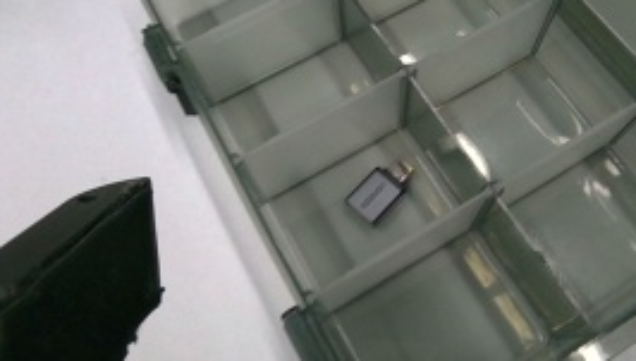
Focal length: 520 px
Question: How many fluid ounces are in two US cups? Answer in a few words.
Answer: 16 fluid ounces

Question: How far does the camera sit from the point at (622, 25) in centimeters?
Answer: It's roughly 20.6cm from the lens.

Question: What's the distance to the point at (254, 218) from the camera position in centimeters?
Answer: Around 16.0cm.

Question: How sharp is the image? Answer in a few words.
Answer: Somewhat soft and grainy

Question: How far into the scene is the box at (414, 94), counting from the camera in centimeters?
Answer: Around 17.0cm.

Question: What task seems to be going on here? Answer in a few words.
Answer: Probably picking or placing a small part

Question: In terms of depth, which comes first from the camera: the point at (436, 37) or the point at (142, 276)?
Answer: Going with the point at (142, 276).

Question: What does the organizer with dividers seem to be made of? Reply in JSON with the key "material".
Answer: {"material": "clear plastic"}

